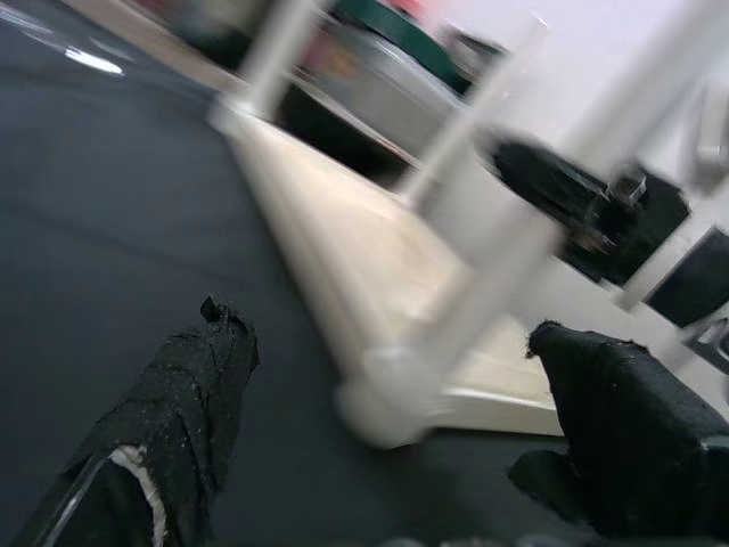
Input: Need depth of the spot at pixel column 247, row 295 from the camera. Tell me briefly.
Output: Looking through the camera, the spot at pixel column 247, row 295 is about 12.0 in away.
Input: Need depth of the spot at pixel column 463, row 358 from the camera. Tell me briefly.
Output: Looking through the camera, the spot at pixel column 463, row 358 is about 10.3 in away.
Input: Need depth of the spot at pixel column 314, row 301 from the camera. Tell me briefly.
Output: Looking through the camera, the spot at pixel column 314, row 301 is about 13.5 in away.
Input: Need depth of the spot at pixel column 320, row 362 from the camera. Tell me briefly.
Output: Looking through the camera, the spot at pixel column 320, row 362 is about 11.3 in away.
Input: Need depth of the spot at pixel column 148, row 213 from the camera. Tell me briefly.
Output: Looking through the camera, the spot at pixel column 148, row 213 is about 12.3 in away.
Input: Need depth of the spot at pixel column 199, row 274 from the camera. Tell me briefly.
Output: Looking through the camera, the spot at pixel column 199, row 274 is about 11.5 in away.
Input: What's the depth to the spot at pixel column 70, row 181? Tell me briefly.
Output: The spot at pixel column 70, row 181 appears at a camera distance of 11.3 in.
